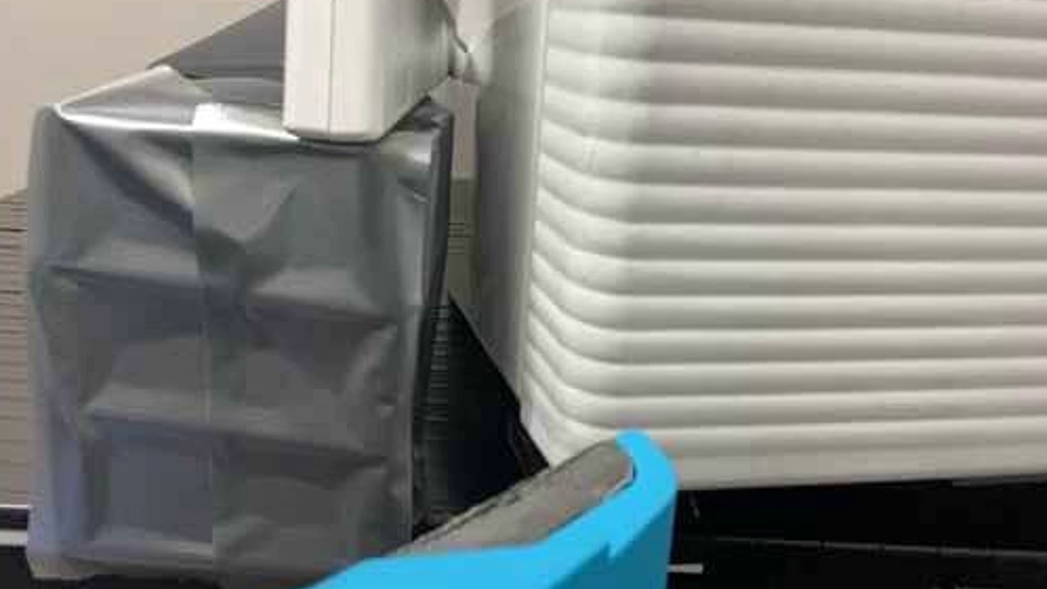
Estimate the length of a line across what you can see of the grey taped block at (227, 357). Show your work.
Physical span: about 12.8 cm
Edges: (213, 581), (246, 71)
Span in the image = sqrt((246 - 213)^2 + (581 - 71)^2) = 511 px
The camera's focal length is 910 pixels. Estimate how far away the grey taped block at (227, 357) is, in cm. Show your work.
Distance from the camera = focal length * physical span / span in the image = 910 * 12.8 / 511 = 22.8 cm
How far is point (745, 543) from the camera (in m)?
0.272
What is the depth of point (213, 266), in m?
0.203
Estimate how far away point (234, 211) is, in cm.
19.8
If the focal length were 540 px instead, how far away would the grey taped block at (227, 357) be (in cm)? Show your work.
Distance from the camera = focal length * physical span / span in the image = 540 * 12.8 / 511 = 13.5 cm
